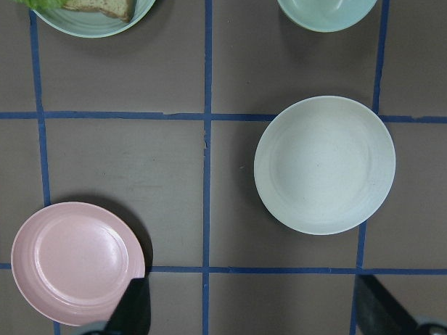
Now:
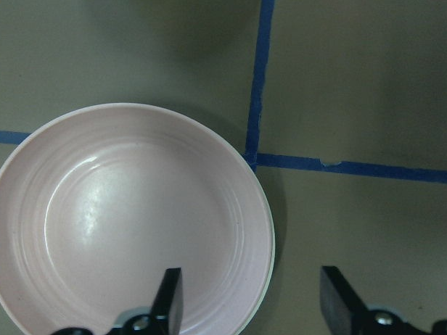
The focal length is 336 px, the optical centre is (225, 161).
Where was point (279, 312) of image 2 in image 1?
[390, 203]
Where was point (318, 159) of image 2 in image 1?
[411, 116]
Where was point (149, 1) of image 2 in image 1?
[318, 34]
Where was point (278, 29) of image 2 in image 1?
[389, 45]
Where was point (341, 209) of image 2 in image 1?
[424, 143]
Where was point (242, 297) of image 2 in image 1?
[374, 193]
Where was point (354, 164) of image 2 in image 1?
[431, 117]
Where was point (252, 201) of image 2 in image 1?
[380, 140]
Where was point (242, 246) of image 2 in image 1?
[373, 166]
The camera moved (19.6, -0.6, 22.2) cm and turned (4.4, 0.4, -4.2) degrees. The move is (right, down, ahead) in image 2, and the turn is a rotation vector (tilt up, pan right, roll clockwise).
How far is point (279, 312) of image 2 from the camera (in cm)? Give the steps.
Same point in image 1: (390, 203)
Lens distortion: small
Corrected for the turn = (390, 203) rotated by (-4.4, -0.4, 4.2) degrees = (385, 241)
Parallax in x = 385 - 279 = 106 px
Pixels from centre = 385 - 225 = 160 px
Depth = (focal length × move right - pixels from centre × move ahead) / parallax = (336 × 19.6 - 160 × 22.2) / 106 = (6585.6 - 3552) / 106 = 3033.6 / 106 = 28.6 cm
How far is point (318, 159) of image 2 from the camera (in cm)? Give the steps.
Same point in image 1: (411, 116)
Lens distortion: small
Corrected for the turn = (411, 116) rotated by (-4.4, -0.4, 4.2) degrees = (409, 156)
Parallax in x = 409 - 318 = 91 px
Pixels from centre = 409 - 225 = 184 px
Depth = (focal length × move right - pixels from centre × move ahead) / parallax = (336 × 19.6 - 184 × 22.2) / 91 = (6585.6 - 4084.8) / 91 = 2500.8 / 91 = 27.5 cm
